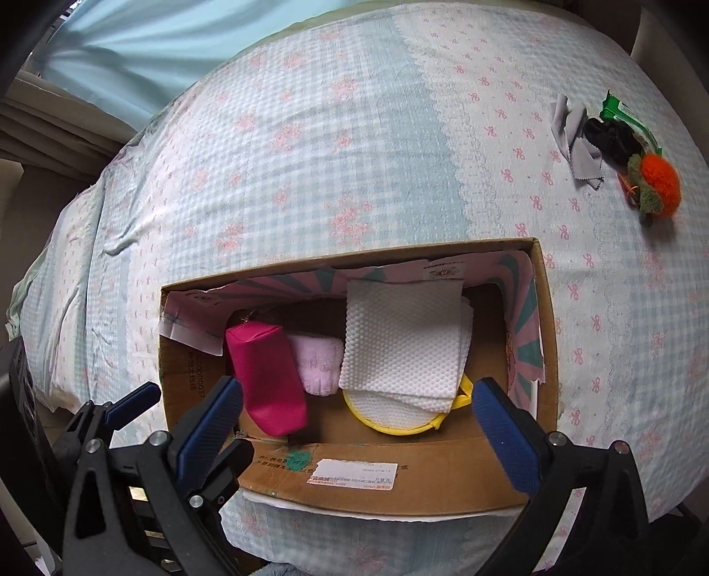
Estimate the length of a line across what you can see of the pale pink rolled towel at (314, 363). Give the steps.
Real span ≈ 5.2 cm
Edge pixels: (312, 394), (316, 335)
Apparent span = √((316 - 312)² + (394 - 335)²) = 59 px
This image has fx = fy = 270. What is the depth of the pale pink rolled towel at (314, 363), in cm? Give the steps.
Distance from the camera = focal length · real span / apparent span = 270 · 5.2 / 59 = 23.8 cm
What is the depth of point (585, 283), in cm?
19.1
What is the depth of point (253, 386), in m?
0.208
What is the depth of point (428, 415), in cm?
20.9
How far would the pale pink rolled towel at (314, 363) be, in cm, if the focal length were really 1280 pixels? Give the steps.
Distance from the camera = focal length · real span / apparent span = 1280 · 5.2 / 59 = 112.8 cm
